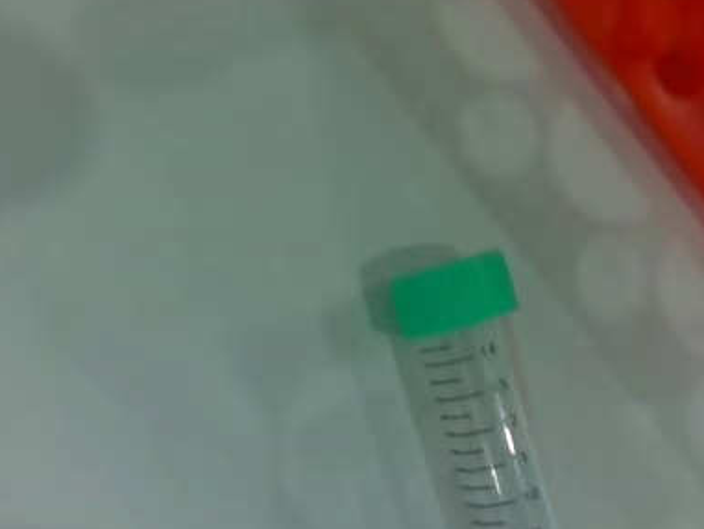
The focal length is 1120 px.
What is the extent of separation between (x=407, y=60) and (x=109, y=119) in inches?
2.21

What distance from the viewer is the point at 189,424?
18.2 cm

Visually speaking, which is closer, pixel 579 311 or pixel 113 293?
pixel 113 293

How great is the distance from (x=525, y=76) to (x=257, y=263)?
2.58 inches

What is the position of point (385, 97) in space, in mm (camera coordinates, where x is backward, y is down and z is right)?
(-201, -30, 6)

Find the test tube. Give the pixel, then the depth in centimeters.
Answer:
(479, 455), 19.1 centimeters

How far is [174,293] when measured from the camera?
0.600ft

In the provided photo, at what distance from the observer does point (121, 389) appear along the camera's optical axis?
0.585 feet

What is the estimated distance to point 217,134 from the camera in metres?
0.188

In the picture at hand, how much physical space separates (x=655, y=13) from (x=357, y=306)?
82 mm

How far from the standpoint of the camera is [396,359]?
0.197 m

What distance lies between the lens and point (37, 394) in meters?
0.173

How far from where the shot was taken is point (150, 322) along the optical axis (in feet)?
0.594

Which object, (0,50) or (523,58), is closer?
(0,50)

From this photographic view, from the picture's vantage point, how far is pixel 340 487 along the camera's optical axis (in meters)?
0.191

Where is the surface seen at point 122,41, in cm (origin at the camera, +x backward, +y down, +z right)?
(-18.4, -3.7, -3.8)
